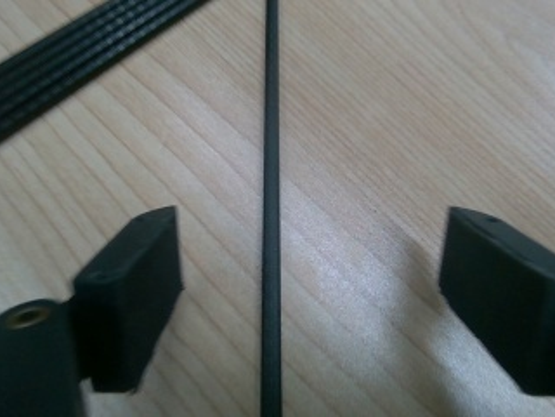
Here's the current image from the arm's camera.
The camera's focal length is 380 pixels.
[request] Estimate the distance from the camera to the thin black rod at (271,174). Give it in centimetres. A rough figure will do.
[reply] 12 cm.
[request] Let me know the depth of the spot at pixel (522,169). Give it in centimetres. A rough figure will do.
[reply] 12 cm.
[request] Give me the range from the camera to the spot at pixel (165,23). Give it in centimetres. A rough figure will do.
[reply] 14 cm.
[request] How far does the spot at pixel (302,125) sit from the thin black rod at (271,174)? Give it in centimetres. A rough figure will do.
[reply] 2 cm.
